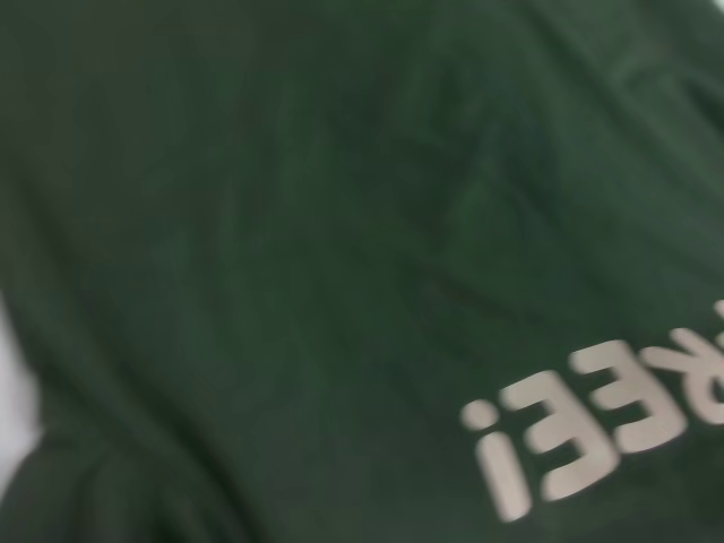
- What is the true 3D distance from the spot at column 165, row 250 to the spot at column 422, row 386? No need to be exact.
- They're about 13 centimetres apart.
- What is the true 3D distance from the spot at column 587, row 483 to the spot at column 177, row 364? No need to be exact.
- They're about 18 centimetres apart.
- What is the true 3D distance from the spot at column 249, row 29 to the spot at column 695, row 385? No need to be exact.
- They're about 29 centimetres apart.
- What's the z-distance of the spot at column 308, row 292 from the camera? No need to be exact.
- It's roughly 31 centimetres from the lens.
